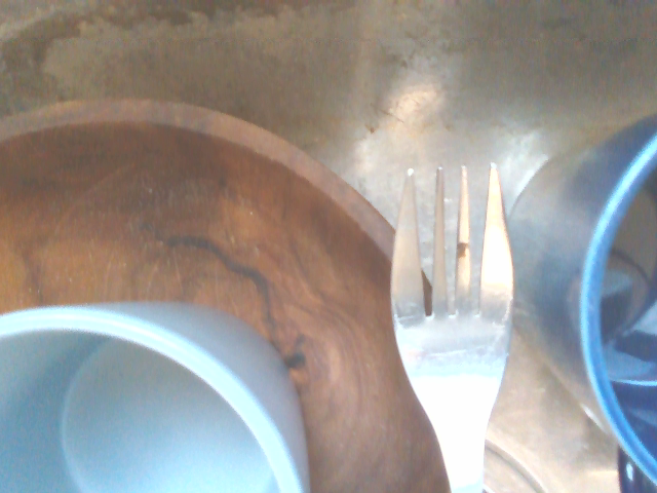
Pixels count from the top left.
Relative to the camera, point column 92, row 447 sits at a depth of two hundred millimetres.
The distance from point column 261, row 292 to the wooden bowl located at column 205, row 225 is twenty-eight millimetres.
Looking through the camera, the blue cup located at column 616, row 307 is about two hundred three millimetres away.
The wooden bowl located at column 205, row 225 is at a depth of two hundred three millimetres.
